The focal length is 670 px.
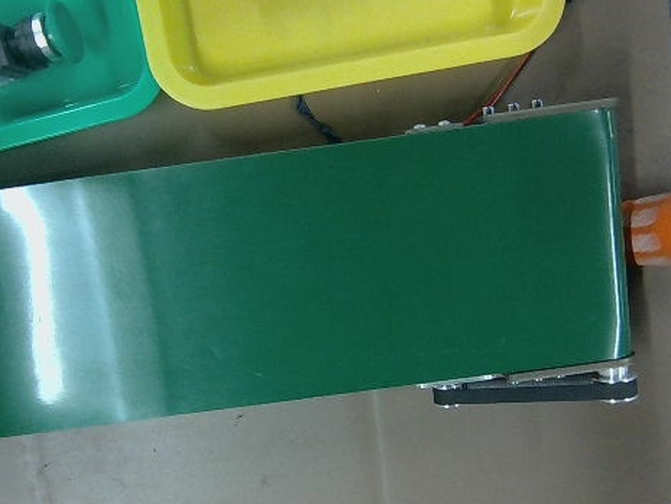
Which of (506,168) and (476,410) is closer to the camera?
(506,168)

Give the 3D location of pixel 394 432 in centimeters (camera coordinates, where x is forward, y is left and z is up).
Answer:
(48.2, -4.3, -13.1)

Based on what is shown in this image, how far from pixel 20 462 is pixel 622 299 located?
42.8cm

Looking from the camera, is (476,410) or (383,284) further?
(476,410)

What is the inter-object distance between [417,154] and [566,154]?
0.283ft

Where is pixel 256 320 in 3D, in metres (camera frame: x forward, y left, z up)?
(0.398, 0.047, -0.041)

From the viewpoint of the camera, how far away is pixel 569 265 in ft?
1.305

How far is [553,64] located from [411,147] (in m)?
0.141

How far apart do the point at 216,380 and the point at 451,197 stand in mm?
178

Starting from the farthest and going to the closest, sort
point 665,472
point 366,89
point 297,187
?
point 665,472 → point 366,89 → point 297,187

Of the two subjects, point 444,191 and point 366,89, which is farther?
point 366,89

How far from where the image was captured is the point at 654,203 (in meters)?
0.440

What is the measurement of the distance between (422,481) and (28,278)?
0.999 feet

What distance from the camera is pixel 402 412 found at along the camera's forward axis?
1.578ft

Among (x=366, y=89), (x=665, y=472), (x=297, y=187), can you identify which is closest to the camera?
(x=297, y=187)

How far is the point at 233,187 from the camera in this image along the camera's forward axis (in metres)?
0.390

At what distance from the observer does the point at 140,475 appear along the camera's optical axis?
482 millimetres

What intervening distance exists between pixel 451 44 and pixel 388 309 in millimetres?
172

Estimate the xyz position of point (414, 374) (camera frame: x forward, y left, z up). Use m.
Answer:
(0.403, -0.048, -0.074)

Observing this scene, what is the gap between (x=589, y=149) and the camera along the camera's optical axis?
1.283 feet

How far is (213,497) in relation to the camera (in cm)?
48.5

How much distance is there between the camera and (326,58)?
1.478 ft

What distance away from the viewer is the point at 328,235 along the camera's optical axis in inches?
15.49
